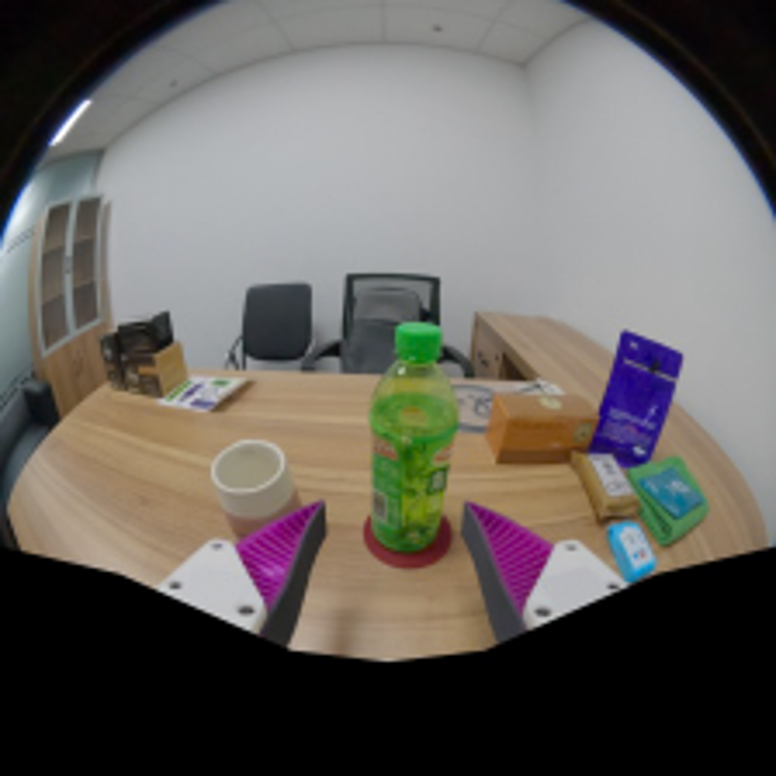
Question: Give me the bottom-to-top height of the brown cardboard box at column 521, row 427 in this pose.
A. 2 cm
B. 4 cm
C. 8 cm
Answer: C.

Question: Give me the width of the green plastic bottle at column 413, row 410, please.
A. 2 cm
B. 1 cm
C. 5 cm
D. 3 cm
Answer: C.

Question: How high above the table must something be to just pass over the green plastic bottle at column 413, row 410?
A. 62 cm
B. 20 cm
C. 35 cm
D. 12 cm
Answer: B.

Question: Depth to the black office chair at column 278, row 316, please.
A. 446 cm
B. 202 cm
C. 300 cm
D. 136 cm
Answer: D.

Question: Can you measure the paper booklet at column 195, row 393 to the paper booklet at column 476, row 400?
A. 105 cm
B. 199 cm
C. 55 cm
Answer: C.

